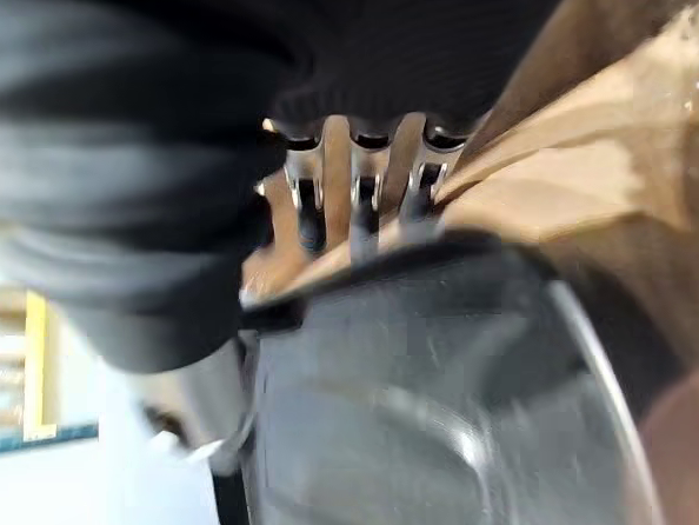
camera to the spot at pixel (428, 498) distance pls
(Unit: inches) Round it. approx. 7 in
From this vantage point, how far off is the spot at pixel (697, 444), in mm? approx. 133 mm
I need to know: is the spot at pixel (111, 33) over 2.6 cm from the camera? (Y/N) Y
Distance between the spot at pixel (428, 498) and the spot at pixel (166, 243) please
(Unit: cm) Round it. approx. 19 cm
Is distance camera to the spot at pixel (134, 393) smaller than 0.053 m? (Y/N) N
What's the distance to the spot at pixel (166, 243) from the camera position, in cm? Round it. approx. 7 cm
